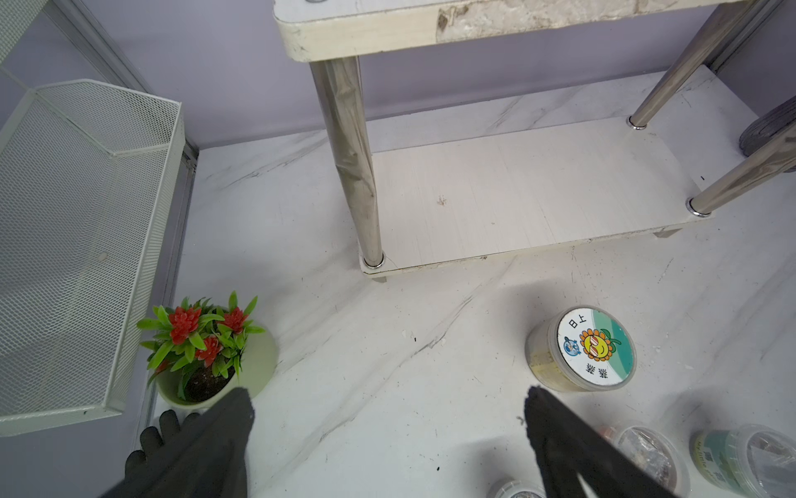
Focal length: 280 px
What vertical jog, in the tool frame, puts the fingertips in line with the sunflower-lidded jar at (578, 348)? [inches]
You'd move 5.5 in down.
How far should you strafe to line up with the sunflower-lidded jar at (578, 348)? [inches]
Close to 7.9 in to the right.
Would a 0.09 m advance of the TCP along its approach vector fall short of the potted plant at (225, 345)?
Yes
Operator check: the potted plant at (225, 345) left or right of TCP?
My answer: left.
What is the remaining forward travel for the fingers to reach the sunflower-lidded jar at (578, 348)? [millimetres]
Roughly 158 mm ahead of the tips.
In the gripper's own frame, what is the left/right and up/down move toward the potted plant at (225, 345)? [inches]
Move 6.6 in to the left and 4.9 in down.
